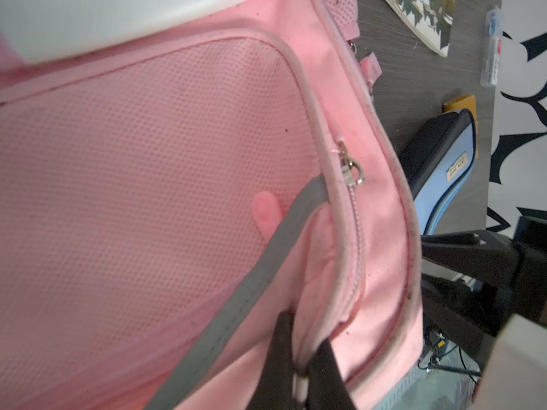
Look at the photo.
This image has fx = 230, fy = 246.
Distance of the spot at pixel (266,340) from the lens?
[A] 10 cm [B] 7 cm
[A] 10 cm

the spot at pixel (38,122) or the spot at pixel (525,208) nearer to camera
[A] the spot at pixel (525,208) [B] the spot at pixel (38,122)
[B] the spot at pixel (38,122)

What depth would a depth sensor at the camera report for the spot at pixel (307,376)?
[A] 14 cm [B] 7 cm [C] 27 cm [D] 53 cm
[B] 7 cm

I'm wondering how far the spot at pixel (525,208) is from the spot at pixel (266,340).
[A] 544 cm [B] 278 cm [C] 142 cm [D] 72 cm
[D] 72 cm

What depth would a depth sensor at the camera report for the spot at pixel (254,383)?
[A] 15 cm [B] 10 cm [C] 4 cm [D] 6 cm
[B] 10 cm

